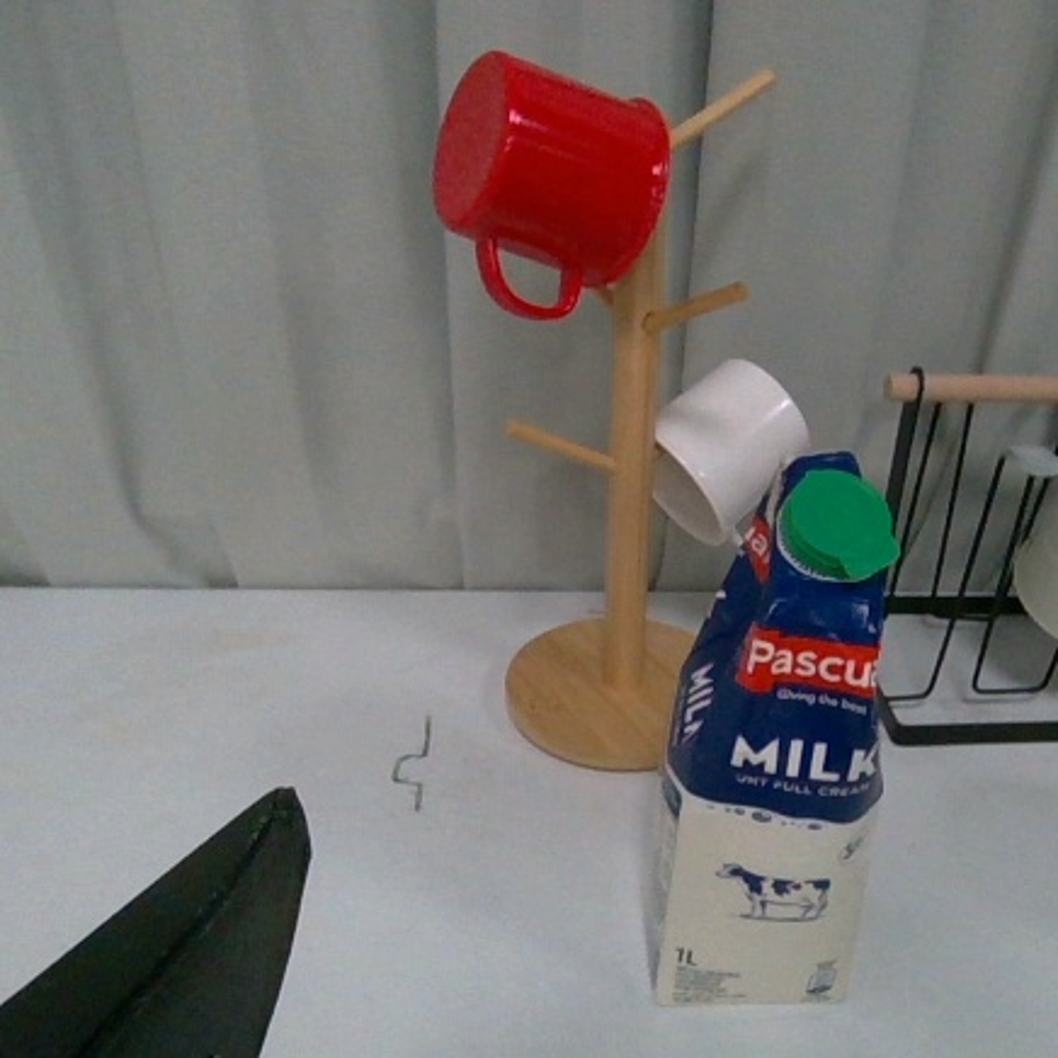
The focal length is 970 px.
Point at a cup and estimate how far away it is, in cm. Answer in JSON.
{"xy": [552, 168], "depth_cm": 34.7}
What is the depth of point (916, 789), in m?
0.479
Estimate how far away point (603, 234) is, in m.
0.368
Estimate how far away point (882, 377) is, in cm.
54.5
